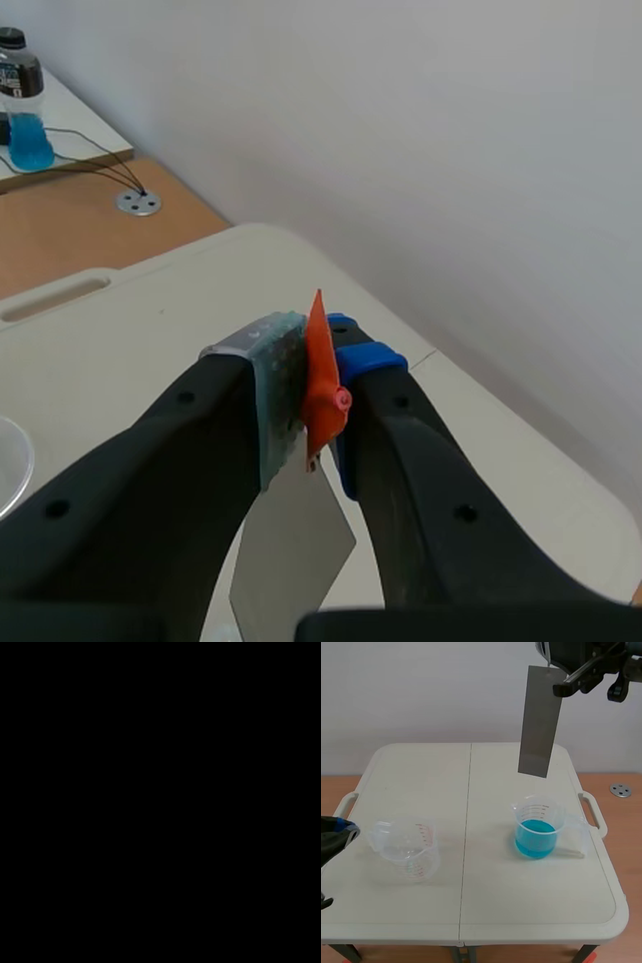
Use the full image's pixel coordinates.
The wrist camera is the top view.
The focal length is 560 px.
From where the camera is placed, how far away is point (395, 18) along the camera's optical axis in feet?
2.018

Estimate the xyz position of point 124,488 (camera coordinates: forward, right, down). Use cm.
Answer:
(7.0, -2.4, 2.0)

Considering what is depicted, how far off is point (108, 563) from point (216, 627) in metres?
0.361

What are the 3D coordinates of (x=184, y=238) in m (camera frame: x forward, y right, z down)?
(0.969, -0.228, -0.138)

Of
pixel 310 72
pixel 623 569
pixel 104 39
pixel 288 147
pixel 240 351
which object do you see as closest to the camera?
pixel 240 351

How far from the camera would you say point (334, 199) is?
31.65 inches

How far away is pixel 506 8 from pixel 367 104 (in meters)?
0.208

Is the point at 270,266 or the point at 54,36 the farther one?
the point at 54,36

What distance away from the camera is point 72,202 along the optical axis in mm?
979

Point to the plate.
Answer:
[288,553]

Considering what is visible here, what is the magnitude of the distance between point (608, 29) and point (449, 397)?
36.3 cm

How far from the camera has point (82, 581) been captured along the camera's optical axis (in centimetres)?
6.2

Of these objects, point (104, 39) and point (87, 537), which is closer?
point (87, 537)

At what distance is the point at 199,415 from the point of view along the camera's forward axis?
0.086m

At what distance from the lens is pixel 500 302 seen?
0.670 metres

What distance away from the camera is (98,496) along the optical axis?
0.225 feet

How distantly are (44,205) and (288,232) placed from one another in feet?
1.671

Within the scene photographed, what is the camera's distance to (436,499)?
0.223 feet
